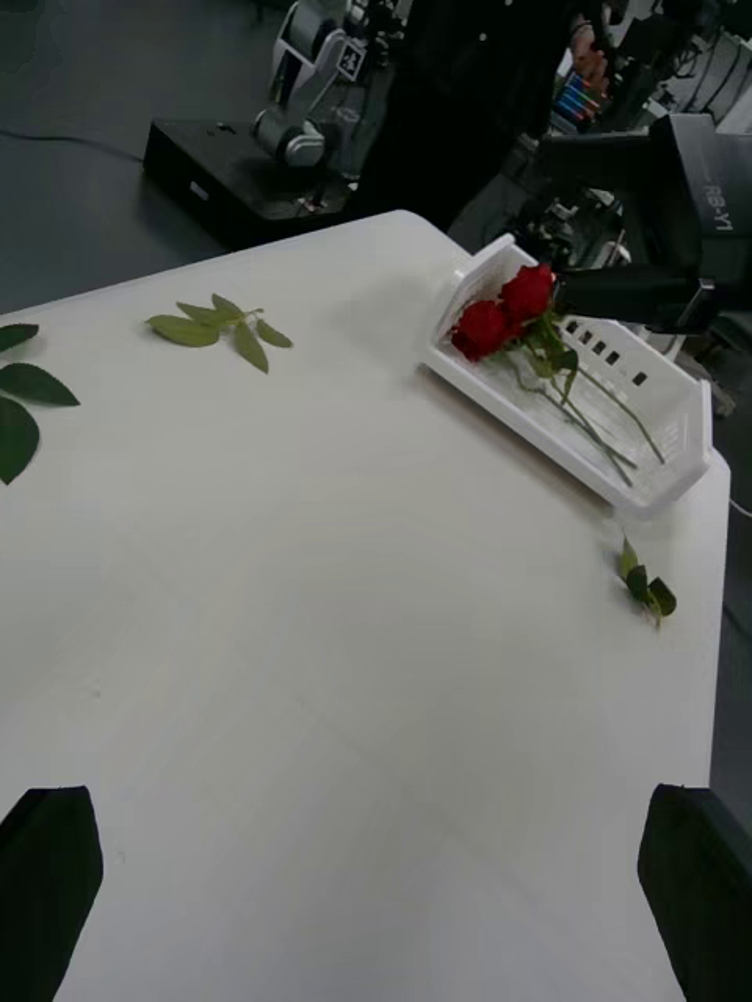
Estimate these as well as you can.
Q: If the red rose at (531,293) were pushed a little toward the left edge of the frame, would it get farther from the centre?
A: no
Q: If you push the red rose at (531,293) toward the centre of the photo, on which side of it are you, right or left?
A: right
